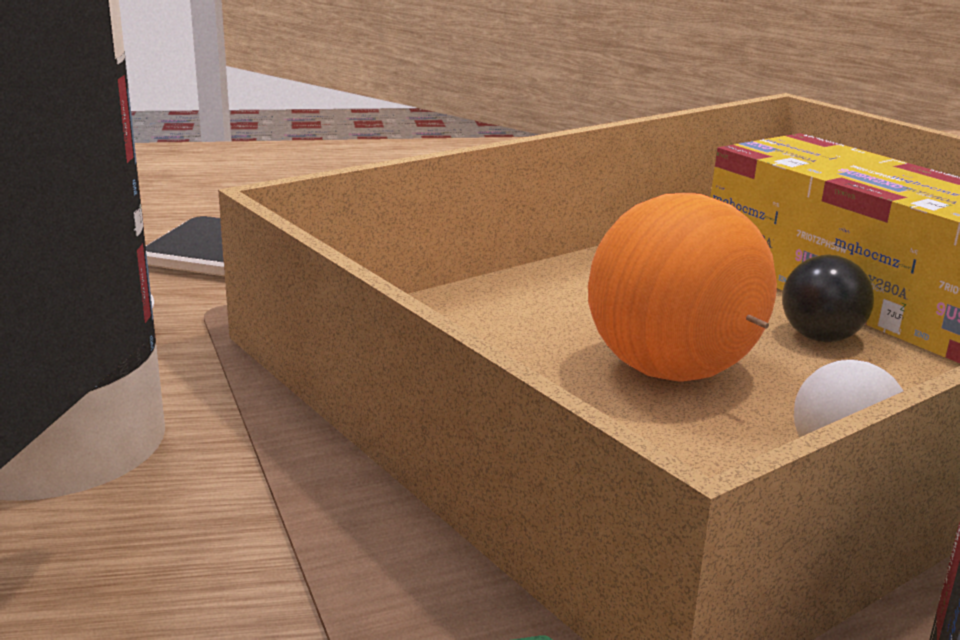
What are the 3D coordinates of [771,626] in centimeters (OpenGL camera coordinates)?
(8.6, -9.0, -31.6)

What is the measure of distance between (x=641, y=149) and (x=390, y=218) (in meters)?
0.17

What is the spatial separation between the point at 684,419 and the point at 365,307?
0.485ft

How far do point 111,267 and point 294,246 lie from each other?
0.372 ft

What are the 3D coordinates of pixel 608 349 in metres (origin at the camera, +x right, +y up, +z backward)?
(0.062, -0.014, -0.514)

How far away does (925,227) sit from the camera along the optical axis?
1.662 feet

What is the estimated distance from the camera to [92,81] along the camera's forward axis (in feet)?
1.02

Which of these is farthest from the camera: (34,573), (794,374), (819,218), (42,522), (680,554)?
(819,218)

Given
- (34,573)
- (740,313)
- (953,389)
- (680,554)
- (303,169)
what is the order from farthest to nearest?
(303,169)
(740,313)
(34,573)
(953,389)
(680,554)

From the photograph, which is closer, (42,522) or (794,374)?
(42,522)

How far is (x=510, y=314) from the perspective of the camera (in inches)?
21.56

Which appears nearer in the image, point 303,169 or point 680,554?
point 680,554

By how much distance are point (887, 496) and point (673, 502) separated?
0.09 meters

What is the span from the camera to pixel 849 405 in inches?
15.69

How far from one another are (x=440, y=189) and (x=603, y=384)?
0.14m

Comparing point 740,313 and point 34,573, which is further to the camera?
point 740,313

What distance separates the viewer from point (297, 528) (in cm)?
38.1

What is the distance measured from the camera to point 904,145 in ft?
2.10

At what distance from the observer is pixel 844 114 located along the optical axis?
0.67 m

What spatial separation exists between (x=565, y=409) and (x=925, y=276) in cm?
27.7

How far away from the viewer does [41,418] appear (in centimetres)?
30.3

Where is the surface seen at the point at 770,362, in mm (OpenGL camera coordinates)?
(137, -20, -506)

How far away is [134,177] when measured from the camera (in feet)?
1.29
